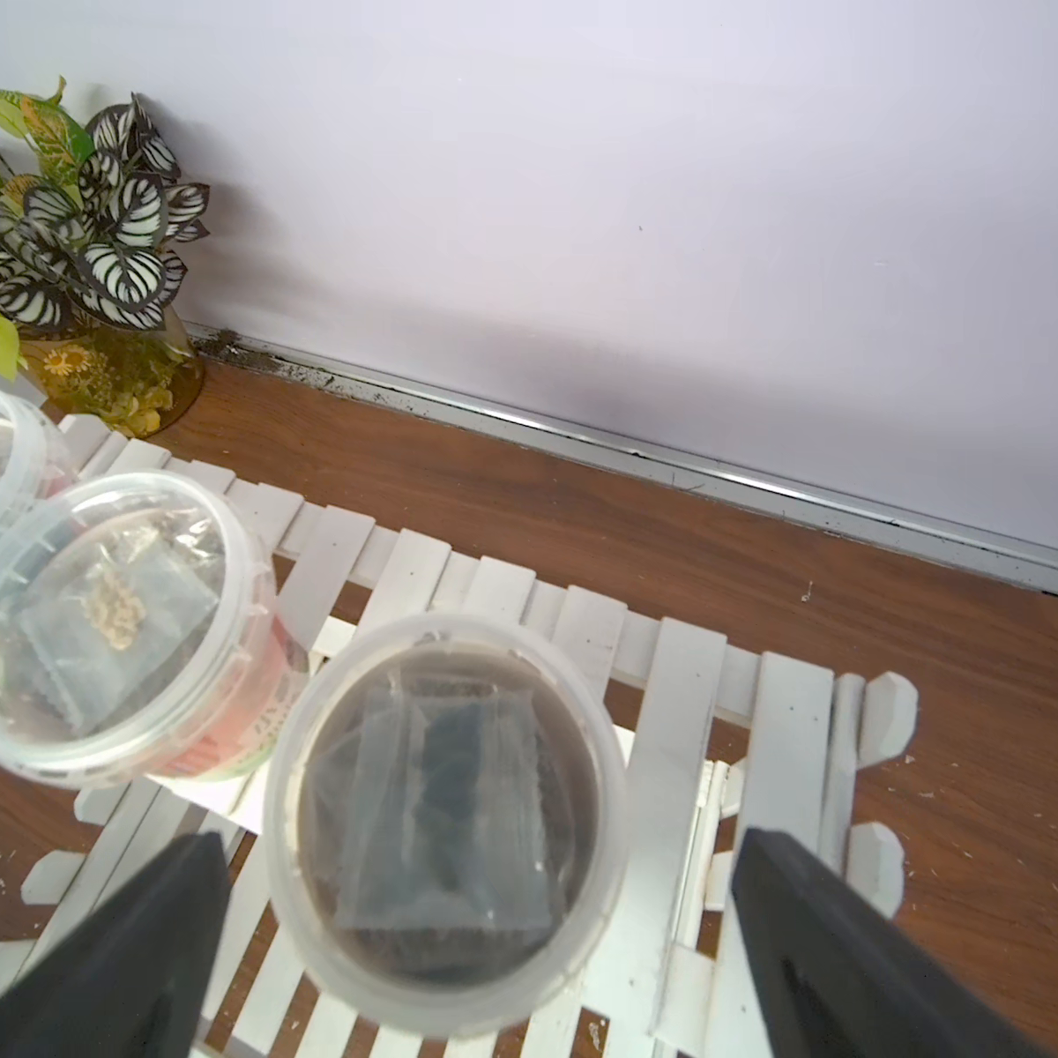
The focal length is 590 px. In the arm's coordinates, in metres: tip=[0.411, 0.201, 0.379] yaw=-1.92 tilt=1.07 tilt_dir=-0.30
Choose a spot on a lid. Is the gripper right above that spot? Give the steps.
Lid: at (97, 614)
Where the gripper would land: (526, 952)
Error right in the image ≈ -0.091 m
Error up in the image ≈ 0.052 m
Image right, in the arm's axes = (cos(yaw), sin(yaw)) = (cos(-1.92), sin(-1.92)) = (-0.342, -0.940)
Image up, in the arm's axes = (-sin(yaw), cos(yaw)) = (0.940, -0.342)
Move = error right × image right + error up × image up = -0.091 × (-0.342, -0.940) + 0.052 × (0.940, -0.342) = (0.080, 0.068) m
Target = tip + move = (0.411, 0.201) + (0.080, 0.068) = (0.491, 0.269) m
Distance to move = √(0.080² + 0.068²) = 0.105 m
Lined up (within 0.02 m)? 0.105 ≥ 0.02, so no
